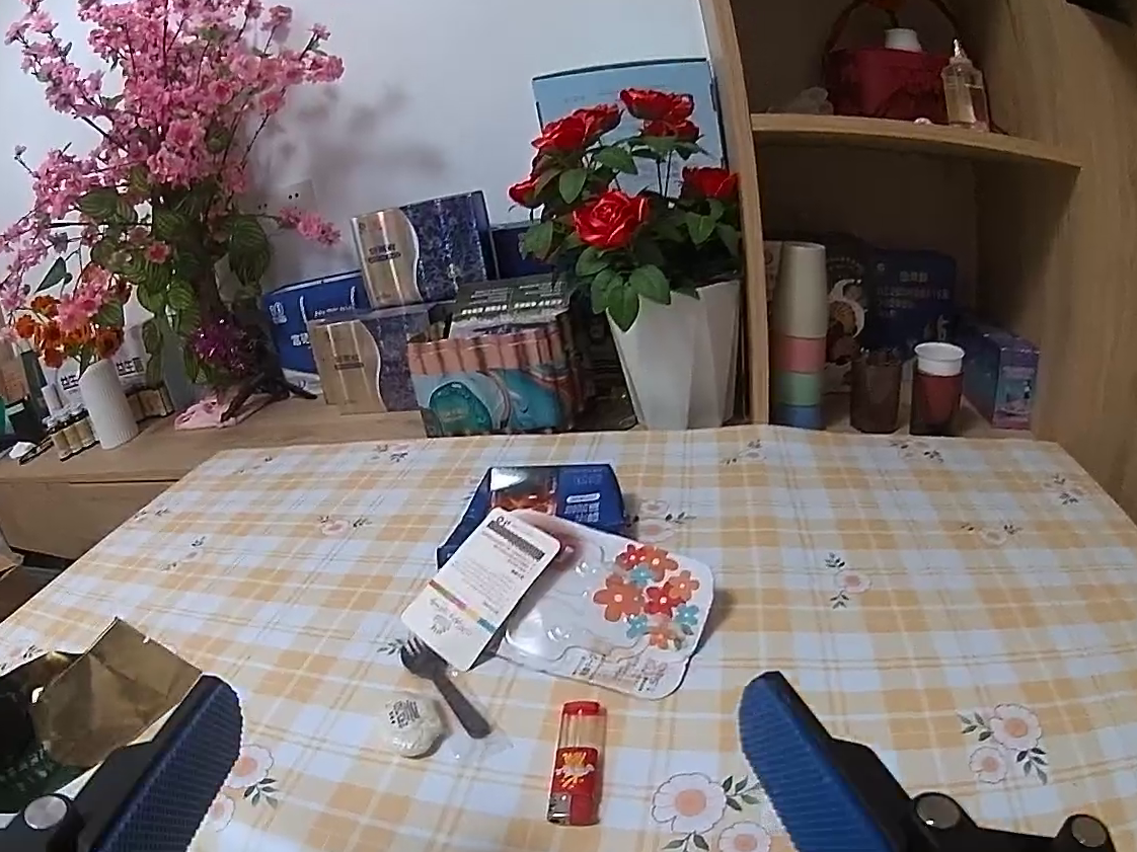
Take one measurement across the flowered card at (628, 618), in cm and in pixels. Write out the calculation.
True size ≈ 11.7 cm
Opposite edges: (533, 590), (700, 639)
Size in the image = √((700 − 533)² + (639 − 590)²) = 174 px
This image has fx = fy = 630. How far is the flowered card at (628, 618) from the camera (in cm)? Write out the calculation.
Depth = focal length × true size ÷ size in the image = 630 × 11.7 ÷ 174 = 42.4 cm
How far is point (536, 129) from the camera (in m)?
0.90
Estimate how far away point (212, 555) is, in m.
0.61
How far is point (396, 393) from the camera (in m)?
0.99
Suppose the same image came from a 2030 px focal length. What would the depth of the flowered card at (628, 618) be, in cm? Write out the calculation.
Depth = focal length × true size ÷ size in the image = 2030 × 11.7 ÷ 174 = 136.5 cm
